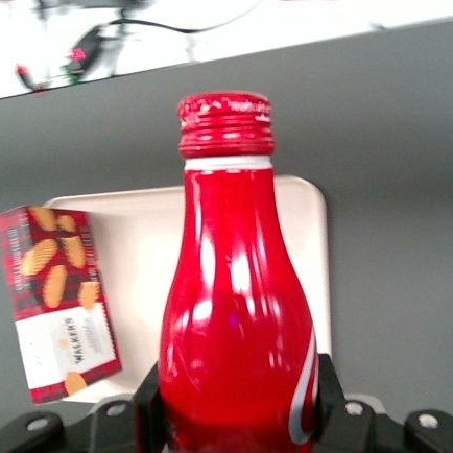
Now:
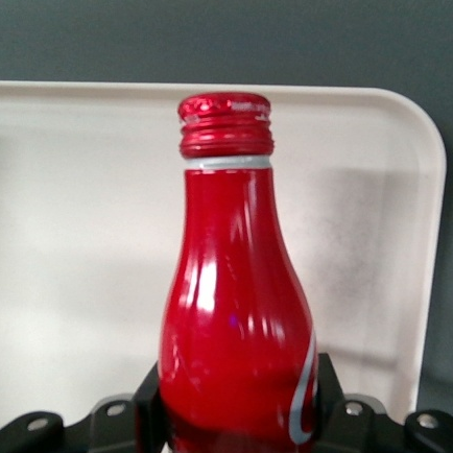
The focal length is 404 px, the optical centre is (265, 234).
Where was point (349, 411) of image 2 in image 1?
on the gripper
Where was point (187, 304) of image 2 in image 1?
moved
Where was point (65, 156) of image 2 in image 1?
[160, 223]
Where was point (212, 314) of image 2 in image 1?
moved
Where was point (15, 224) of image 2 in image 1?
[139, 258]
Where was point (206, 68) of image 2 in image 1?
hidden
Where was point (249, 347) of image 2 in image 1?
moved
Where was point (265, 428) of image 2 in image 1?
moved
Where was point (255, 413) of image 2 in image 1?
moved
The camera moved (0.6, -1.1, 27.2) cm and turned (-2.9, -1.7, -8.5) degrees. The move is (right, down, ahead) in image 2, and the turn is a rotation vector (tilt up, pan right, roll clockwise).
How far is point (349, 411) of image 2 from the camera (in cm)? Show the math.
Same point in image 1: it moves with the camera, so can't triangulate
Estimated depth ≈ 10.3 cm
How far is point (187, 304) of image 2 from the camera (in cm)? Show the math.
Same point in image 1: it moved, so can't triangulate
Estimated depth ≈ 11.8 cm
